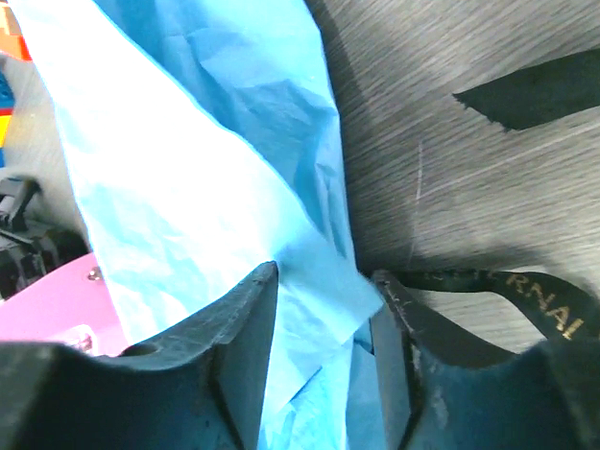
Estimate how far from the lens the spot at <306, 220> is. 0.145 m.
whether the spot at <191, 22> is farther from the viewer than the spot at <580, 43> Yes.
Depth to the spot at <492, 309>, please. 0.188 m.
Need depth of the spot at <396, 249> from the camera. 0.215 m.
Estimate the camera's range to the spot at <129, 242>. 0.196 m.
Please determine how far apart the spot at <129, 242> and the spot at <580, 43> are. 0.198 m.
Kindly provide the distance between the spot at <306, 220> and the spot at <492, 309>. 0.106 m.
